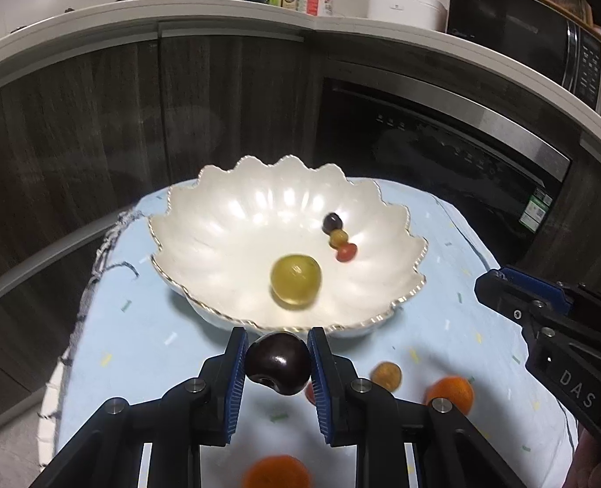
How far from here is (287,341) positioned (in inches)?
4.10

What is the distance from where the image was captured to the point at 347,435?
0.058 metres

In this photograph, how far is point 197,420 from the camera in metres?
0.057

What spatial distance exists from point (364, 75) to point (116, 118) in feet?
1.686

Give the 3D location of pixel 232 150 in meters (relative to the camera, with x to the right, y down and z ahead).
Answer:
(-0.150, -0.215, 0.575)

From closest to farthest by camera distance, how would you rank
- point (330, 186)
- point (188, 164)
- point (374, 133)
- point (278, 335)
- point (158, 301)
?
point (278, 335) → point (158, 301) → point (330, 186) → point (188, 164) → point (374, 133)

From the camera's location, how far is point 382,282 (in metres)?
0.279

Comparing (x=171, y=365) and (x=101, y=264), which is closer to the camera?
(x=171, y=365)

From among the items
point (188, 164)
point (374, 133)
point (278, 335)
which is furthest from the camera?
point (374, 133)

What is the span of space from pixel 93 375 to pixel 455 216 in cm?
56.2

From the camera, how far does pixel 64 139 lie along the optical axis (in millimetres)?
281

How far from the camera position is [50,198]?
305mm

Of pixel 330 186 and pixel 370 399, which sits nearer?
pixel 370 399

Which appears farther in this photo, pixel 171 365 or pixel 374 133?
pixel 374 133

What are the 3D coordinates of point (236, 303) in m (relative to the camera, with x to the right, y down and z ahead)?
(-0.060, 0.055, 0.245)

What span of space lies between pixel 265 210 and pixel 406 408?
1.059 feet

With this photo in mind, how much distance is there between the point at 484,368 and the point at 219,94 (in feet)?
2.015

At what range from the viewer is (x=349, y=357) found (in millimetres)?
226

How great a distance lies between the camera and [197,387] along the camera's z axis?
2.61 inches

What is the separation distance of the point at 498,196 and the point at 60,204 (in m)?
0.816

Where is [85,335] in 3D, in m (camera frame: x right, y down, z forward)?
(-0.204, 0.084, 0.187)

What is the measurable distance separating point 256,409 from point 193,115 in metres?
0.500

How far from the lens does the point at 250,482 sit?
0.374 ft
